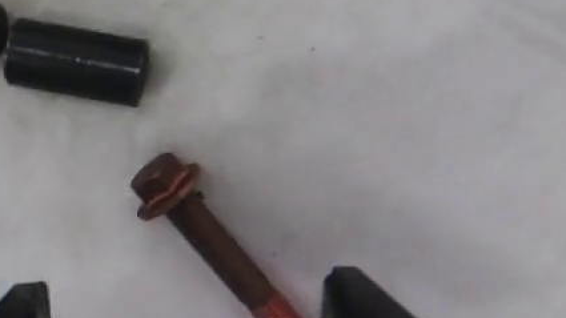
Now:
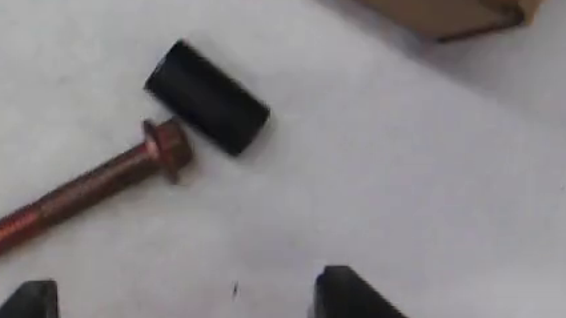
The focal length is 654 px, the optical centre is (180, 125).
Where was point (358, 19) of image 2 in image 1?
out of view
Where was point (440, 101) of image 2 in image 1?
out of view
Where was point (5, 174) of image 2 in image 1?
out of view
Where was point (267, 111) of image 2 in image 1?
moved
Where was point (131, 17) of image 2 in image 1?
out of view
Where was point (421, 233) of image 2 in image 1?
out of view
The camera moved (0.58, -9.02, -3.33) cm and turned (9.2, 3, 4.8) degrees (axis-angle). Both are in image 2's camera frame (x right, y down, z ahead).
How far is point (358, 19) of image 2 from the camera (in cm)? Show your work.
In image 1: out of view, so can't triangulate
Depth ≈ 19.2 cm
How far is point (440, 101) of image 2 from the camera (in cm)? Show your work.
In image 1: out of view, so can't triangulate
Depth ≈ 19.4 cm
